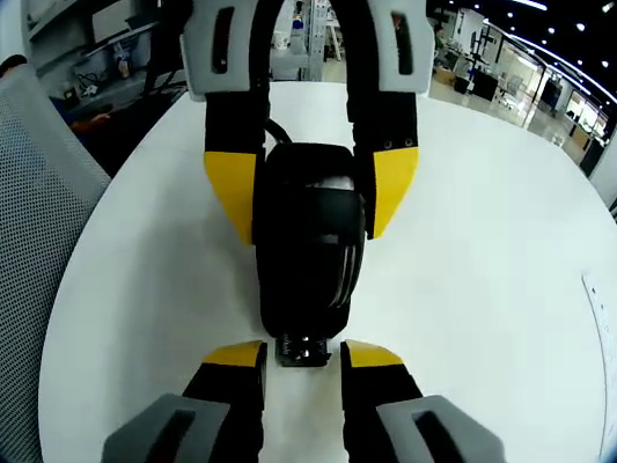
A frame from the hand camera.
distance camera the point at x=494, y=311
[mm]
About 143 millimeters
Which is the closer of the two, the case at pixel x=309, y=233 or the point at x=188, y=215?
The case at pixel x=309, y=233
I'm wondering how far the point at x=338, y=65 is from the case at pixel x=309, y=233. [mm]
About 3941 millimeters
